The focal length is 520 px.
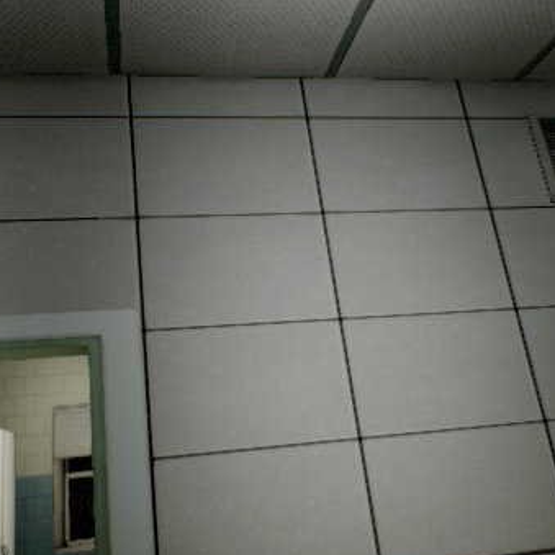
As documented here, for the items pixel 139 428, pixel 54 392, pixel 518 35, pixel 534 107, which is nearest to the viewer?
pixel 139 428

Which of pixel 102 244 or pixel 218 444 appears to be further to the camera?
pixel 102 244

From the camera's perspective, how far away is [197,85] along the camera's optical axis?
245 cm

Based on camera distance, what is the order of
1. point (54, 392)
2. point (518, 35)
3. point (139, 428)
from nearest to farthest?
point (139, 428) < point (518, 35) < point (54, 392)

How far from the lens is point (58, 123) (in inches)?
87.0

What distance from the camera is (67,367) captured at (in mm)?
6529

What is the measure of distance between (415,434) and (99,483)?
1240 mm

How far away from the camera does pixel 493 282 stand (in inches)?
97.8

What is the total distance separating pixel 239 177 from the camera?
2345mm

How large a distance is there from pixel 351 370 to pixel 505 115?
5.20ft

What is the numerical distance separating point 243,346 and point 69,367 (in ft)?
17.2

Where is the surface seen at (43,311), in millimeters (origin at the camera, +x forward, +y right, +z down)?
(1921, -912, 135)

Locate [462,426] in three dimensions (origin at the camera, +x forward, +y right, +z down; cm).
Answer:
(221, 73, 61)

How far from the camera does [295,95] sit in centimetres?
257

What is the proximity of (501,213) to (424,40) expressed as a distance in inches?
33.8

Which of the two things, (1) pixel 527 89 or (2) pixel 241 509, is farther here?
(1) pixel 527 89

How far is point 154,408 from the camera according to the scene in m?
1.91

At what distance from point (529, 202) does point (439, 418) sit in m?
1.17

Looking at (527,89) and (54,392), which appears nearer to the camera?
(527,89)

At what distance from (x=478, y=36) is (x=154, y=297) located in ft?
6.08

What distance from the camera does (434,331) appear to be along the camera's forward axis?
91.5 inches

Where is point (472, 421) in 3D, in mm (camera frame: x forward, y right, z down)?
(2225, 777, 597)

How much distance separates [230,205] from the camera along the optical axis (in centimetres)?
229
